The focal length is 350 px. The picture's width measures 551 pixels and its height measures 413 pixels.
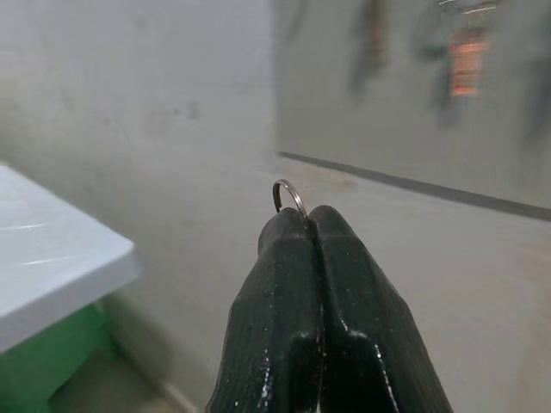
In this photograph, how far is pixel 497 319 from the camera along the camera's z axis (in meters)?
0.290

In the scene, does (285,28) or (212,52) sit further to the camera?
(212,52)

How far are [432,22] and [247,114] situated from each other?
21.4 centimetres

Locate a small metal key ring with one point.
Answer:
[289,194]

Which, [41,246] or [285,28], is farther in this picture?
[41,246]

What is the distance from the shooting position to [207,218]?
0.536m

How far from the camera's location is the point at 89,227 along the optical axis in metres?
0.529

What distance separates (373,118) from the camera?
0.295 meters

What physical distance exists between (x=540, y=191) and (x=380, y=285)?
0.232 m

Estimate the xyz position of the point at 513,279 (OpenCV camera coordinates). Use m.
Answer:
(0.184, 0.058, 0.268)

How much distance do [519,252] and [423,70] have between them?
15.2cm

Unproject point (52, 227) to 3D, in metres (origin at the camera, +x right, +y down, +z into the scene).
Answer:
(-0.343, 0.037, 0.543)

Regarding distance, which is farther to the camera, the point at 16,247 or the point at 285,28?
the point at 16,247

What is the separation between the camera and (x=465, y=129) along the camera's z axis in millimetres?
249

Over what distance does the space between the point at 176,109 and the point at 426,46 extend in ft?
1.137

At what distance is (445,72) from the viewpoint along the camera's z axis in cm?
24.4

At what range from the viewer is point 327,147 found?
339 mm

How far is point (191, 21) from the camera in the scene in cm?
40.5
